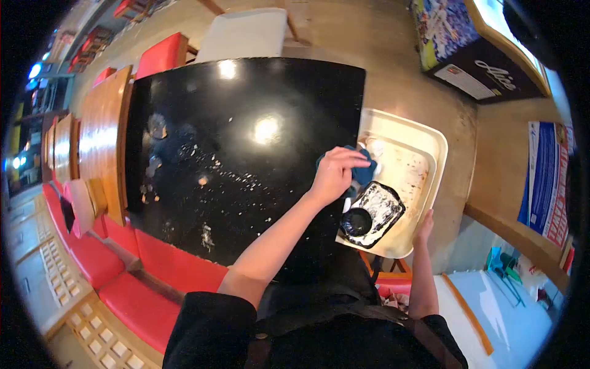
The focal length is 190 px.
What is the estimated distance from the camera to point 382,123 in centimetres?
45.6

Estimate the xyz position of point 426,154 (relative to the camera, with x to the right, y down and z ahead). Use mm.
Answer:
(379, -116, 429)

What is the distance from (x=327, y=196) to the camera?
347 millimetres

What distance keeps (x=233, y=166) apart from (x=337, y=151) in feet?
0.828

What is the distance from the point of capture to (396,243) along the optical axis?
518 millimetres

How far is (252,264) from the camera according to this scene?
306mm

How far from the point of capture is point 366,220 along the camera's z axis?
1.758 ft

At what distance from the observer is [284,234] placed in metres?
0.334

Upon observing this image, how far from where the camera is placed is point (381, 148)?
1.547 ft

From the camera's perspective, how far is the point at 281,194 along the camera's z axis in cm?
44.5

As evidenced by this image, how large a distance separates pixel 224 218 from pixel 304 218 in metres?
0.253

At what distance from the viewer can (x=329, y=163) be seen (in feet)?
1.090

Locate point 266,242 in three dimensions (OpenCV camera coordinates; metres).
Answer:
(-0.046, 0.081, 0.321)

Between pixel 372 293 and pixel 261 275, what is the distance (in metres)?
0.288

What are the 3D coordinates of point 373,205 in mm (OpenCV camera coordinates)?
(237, 30, 521)
